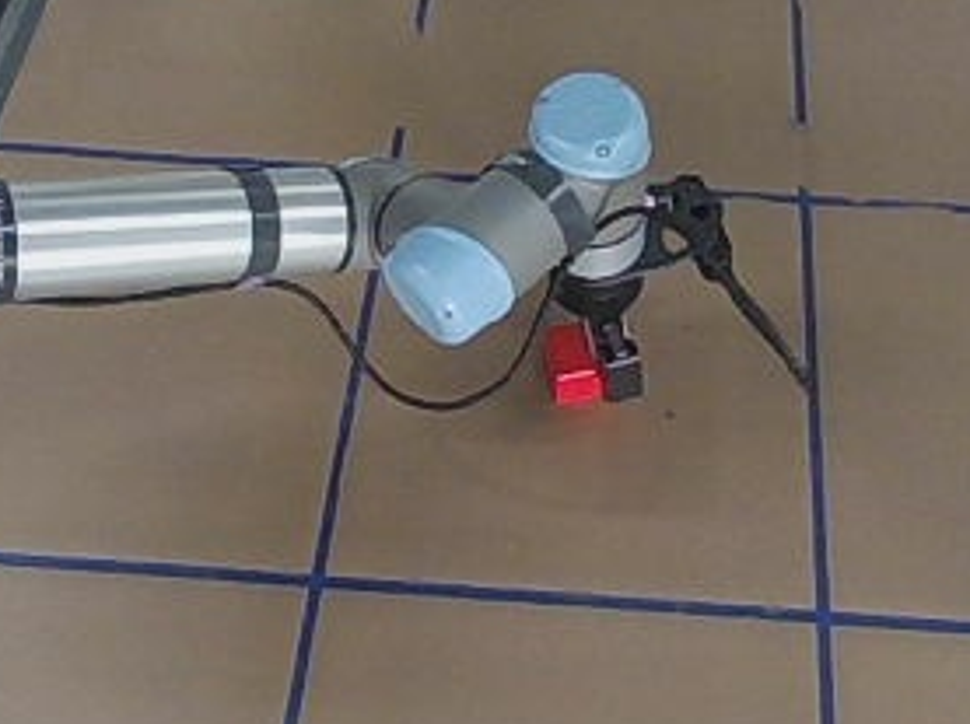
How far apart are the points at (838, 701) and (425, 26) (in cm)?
77.7
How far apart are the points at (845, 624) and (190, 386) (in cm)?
58.1
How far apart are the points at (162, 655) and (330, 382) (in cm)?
25.6
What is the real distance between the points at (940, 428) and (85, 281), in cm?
70.2
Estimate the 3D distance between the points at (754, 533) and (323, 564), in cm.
34.7
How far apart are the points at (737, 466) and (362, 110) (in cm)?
52.1
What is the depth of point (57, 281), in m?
0.78
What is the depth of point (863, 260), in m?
1.20
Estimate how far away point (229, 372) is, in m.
1.13
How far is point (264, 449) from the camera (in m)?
1.09
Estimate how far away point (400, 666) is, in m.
0.98
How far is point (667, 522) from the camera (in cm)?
105.3
